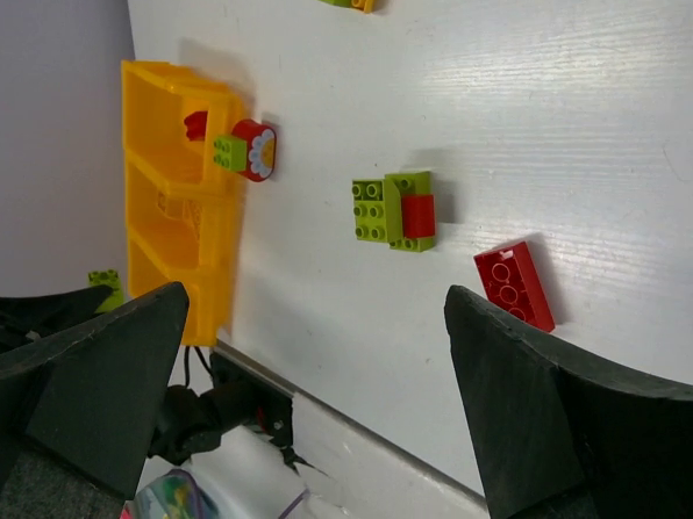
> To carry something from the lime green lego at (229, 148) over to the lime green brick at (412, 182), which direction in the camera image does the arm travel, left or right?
right
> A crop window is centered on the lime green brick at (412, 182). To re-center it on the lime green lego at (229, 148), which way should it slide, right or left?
left
